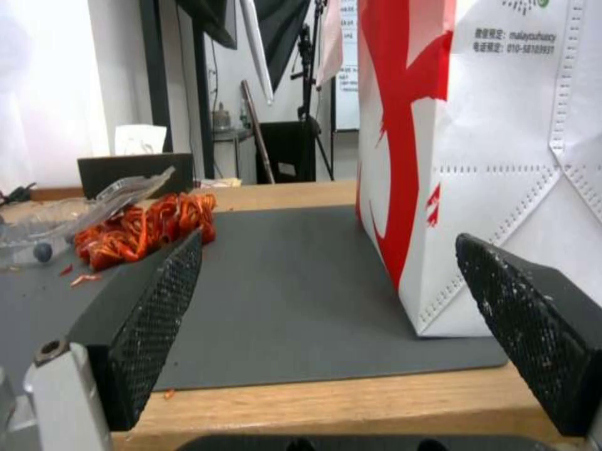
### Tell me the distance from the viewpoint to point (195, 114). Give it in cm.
131.3 centimetres.

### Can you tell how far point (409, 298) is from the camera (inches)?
9.4 inches.

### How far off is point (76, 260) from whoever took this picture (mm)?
390 millimetres.

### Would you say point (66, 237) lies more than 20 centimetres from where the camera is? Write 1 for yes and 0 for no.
1

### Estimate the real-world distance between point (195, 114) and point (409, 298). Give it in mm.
1274 millimetres.

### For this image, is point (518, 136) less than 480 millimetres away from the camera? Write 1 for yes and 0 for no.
1

